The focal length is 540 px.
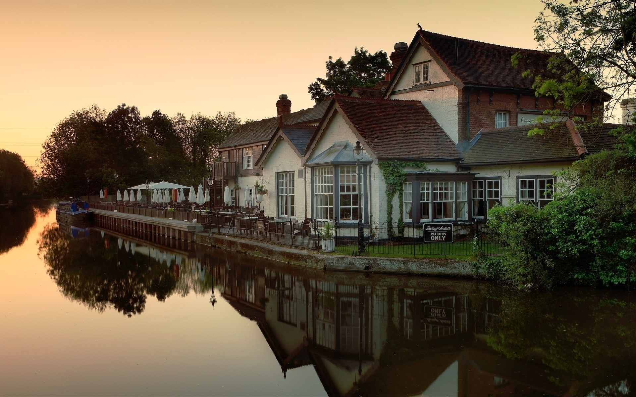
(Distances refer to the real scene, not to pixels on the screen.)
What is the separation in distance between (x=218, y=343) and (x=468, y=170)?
575 inches

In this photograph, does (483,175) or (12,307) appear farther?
(483,175)

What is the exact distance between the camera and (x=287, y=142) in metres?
26.5

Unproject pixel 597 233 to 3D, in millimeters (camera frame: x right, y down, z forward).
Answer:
(7657, 950, 14789)

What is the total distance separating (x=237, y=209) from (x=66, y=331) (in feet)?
70.5

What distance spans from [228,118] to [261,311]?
66.3 meters

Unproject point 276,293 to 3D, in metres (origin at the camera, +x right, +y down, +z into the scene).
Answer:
(-1.26, 2.90, 16.38)

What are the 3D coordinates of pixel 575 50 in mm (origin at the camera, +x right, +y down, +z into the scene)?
(8016, -4609, 16797)

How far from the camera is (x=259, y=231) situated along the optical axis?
2475 cm

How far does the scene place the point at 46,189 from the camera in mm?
65500

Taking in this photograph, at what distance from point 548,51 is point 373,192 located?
8091 millimetres

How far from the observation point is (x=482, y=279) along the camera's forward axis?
653 inches

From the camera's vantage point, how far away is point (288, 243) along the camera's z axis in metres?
22.1

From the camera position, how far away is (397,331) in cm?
1212

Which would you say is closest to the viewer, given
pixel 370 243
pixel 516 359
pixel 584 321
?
pixel 516 359

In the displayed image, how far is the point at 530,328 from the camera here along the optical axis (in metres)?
11.8

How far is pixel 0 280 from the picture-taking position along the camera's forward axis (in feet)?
67.3

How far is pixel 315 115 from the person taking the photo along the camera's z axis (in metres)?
35.8

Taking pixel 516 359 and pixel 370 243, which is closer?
pixel 516 359

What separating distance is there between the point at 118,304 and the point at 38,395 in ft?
23.6

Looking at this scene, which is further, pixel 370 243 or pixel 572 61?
pixel 370 243

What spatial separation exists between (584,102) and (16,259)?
26.0 m

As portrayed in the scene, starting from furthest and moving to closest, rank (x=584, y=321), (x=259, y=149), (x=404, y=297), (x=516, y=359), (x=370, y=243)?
(x=259, y=149) > (x=370, y=243) > (x=404, y=297) > (x=584, y=321) > (x=516, y=359)
